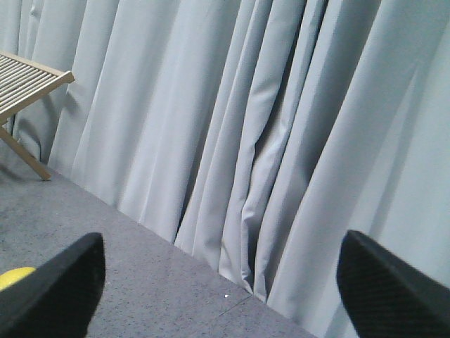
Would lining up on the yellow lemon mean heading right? No
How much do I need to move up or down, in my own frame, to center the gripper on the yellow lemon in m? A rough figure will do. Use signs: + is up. -0.17
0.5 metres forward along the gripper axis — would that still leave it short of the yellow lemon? No
